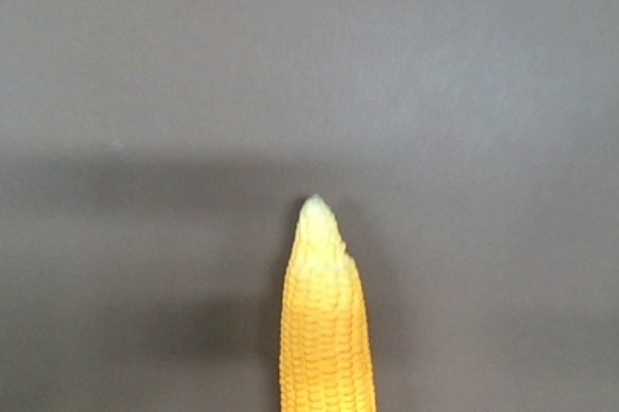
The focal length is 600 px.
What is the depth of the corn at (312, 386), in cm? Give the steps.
Real size ≈ 4.2 cm
Edges: (281, 389), (372, 382)
Size in pixels = √((372 - 281)² + (389 - 382)²) = 91 px
Distance from the camera = focal length · real size / size in pixels = 600 · 4.2 / 91 = 27.7 cm
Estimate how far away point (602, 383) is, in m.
0.314
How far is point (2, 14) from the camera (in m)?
0.290
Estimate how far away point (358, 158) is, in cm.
29.9
